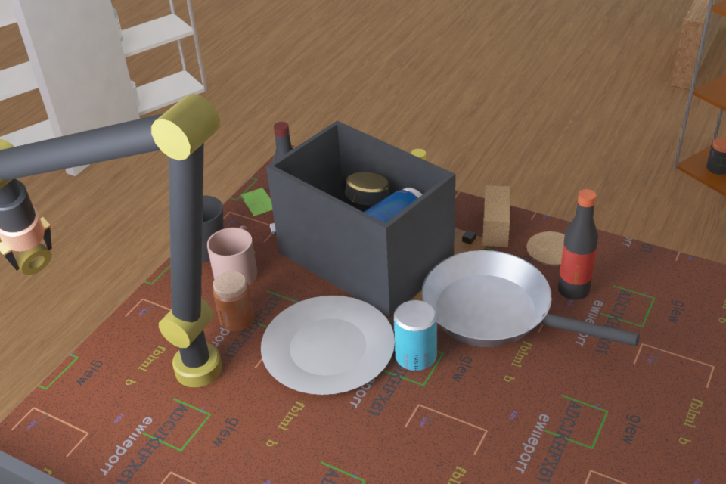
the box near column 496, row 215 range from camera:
1.80 metres
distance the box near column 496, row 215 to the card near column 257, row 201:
0.54 metres
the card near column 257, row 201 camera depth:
1.99 metres
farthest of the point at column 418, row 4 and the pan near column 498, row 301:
the point at column 418, row 4
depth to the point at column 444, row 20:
4.01 metres
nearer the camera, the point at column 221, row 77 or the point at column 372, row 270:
the point at column 372, row 270
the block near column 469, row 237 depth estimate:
1.84 metres
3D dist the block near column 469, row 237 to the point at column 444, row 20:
2.39 metres
